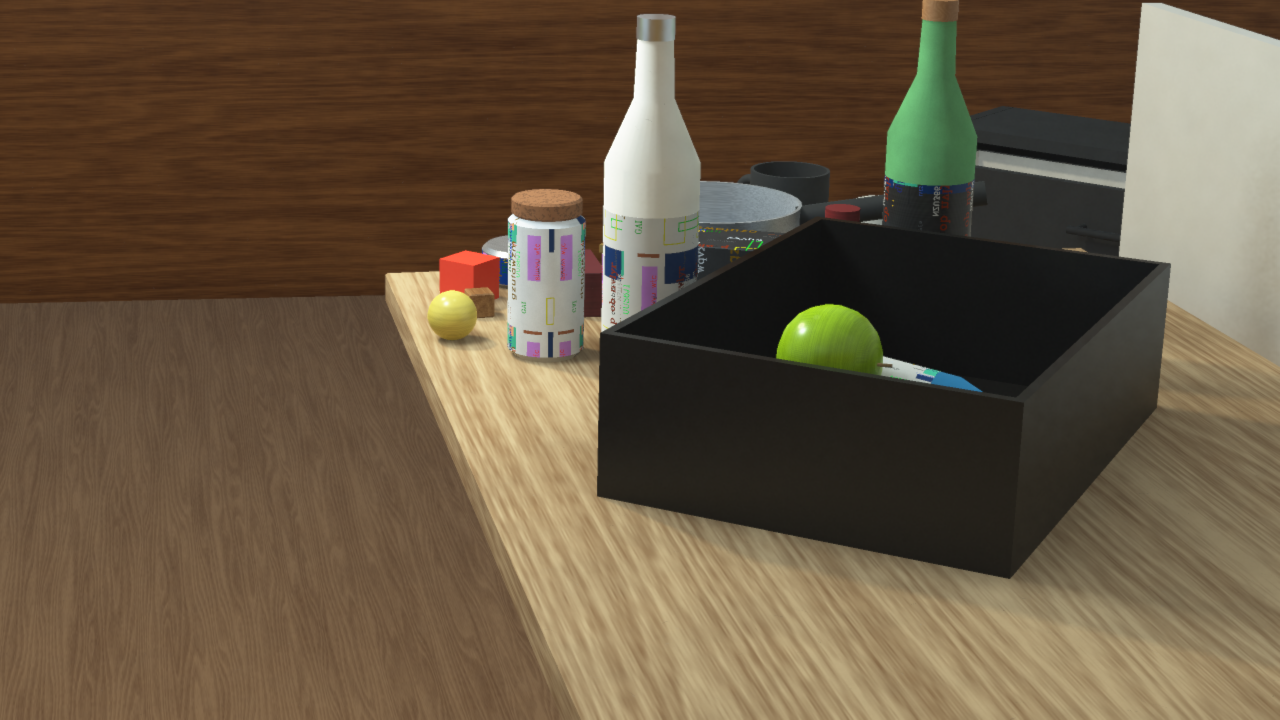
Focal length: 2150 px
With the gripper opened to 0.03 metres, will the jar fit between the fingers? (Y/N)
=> N
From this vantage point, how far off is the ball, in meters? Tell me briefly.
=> The camera is 1.84 metres from the ball.
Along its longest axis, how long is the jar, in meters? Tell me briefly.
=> 0.14 metres end to end.
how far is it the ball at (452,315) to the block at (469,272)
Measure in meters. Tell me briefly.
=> Straight line: 0.13 metres.
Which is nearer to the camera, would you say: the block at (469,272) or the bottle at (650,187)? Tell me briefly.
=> The bottle is closest.
